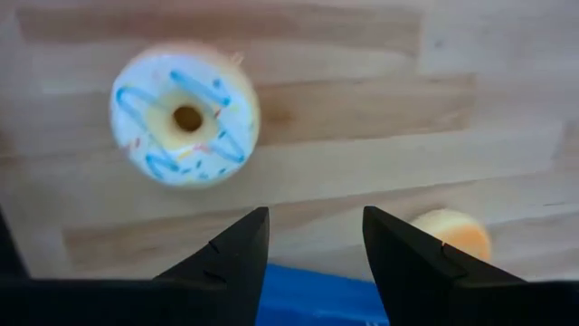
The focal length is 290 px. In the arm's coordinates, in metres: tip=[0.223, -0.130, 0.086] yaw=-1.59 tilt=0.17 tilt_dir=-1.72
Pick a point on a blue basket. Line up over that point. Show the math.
Blue basket: at (308, 298)
Where the gripper would land: (283, 142)
Gap right in the picture ≈ 0.011 m
Gap up in the picture ≈ -0.103 m
Picture right, in the arm's axes = (cos(yaw), sin(yaw)) = (cos(-1.59), sin(-1.59)) = (-0.019, -1.000)
Picture up, in the arm's axes = (-sin(yaw), cos(yaw)) = (1.000, -0.019)
Move = gap right · picture right + gap up · picture up = 0.011 · (-0.019, -1.000) + (-0.103) · (1.000, -0.019) = (-0.103, -0.009) m
New position = tip + move = (0.223, -0.130) + (-0.103, -0.009) = (0.120, -0.139) m
Length of the move = √((-0.103)² + (-0.009)²) = 0.103 m
Already lined up (within 0.02 m)? 0.103 ≥ 0.02, so no
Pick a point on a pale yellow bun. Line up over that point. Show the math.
Pale yellow bun: at (450, 225)
Where the gripper would land: (283, 142)
Gap right in the picture ≈ 0.127 m
Gap up in the picture ≈ -0.068 m
Picture right, in the arm's axes = (cos(yaw), sin(yaw)) = (cos(-1.59), sin(-1.59)) = (-0.019, -1.000)
Picture up, in the arm's axes = (-sin(yaw), cos(yaw)) = (1.000, -0.019)
Move = gap right · picture right + gap up · picture up = 0.127 · (-0.019, -1.000) + (-0.068) · (1.000, -0.019) = (-0.070, -0.126) m
New position = tip + move = (0.223, -0.130) + (-0.070, -0.126) = (0.153, -0.256) m
Length of the move = √((-0.070)² + (-0.126)²) = 0.144 m
Already lined up (within 0.02 m)? 0.144 ≥ 0.02, so no
